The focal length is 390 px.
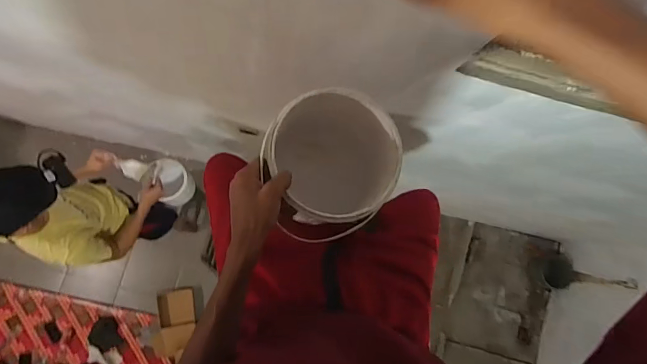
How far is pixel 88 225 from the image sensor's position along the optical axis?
133.7cm

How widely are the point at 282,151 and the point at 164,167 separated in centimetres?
116.8

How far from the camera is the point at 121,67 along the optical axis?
1132 millimetres

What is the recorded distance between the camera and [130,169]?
158.3 centimetres

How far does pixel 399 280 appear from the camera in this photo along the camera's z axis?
25.91 inches

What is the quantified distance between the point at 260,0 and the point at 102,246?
46.06 inches

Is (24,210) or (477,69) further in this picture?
(24,210)

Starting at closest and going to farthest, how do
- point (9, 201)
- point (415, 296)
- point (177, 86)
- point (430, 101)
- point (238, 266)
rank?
point (238, 266) < point (415, 296) < point (430, 101) < point (9, 201) < point (177, 86)

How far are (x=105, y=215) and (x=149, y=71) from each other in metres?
0.714

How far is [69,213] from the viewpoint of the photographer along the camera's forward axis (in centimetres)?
133.8

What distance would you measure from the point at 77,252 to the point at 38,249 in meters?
0.112

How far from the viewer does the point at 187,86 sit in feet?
4.199

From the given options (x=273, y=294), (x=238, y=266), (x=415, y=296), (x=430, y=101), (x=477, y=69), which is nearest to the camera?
(x=238, y=266)

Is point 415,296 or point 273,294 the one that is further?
point 415,296

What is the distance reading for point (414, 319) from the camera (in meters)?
0.624

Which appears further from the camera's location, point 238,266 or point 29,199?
point 29,199

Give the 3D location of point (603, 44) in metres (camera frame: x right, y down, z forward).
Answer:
(0.170, -0.083, 0.238)

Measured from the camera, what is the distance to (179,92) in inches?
51.76

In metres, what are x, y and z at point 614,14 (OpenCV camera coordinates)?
(0.168, -0.097, 0.227)

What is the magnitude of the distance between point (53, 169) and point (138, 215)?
40.6 cm

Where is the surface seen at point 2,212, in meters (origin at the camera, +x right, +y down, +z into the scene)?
(-0.884, 0.085, 1.084)

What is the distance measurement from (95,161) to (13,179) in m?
0.382

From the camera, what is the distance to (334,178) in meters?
0.660
